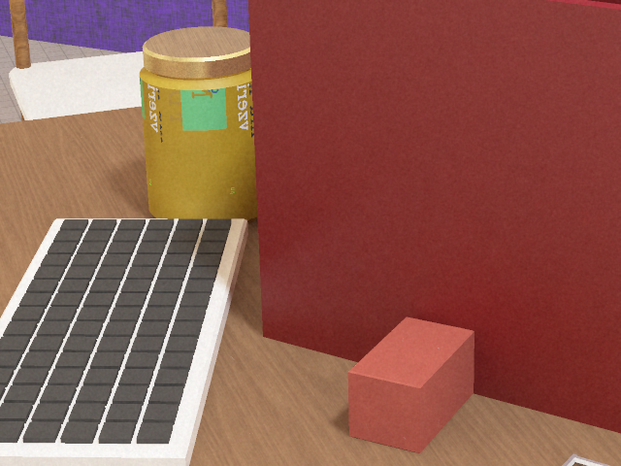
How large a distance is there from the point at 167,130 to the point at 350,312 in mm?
226

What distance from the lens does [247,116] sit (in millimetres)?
1040

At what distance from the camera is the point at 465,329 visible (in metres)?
0.835

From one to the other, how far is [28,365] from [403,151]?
0.766ft

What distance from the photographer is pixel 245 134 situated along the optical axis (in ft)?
3.420

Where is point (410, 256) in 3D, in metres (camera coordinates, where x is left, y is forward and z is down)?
(-0.053, 0.841, 0.013)

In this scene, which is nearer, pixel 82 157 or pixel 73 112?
pixel 82 157

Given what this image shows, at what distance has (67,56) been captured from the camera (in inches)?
182.05

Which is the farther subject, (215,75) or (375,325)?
(215,75)

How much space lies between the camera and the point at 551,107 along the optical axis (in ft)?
2.508

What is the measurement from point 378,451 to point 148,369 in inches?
5.39

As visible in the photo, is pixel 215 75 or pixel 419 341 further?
pixel 215 75

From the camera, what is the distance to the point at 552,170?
776 mm

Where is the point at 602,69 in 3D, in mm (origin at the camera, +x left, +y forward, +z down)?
(-137, 743, -77)

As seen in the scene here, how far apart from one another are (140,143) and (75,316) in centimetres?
33.4

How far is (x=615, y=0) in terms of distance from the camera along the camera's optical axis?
113.0cm

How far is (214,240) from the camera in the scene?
100.9 centimetres
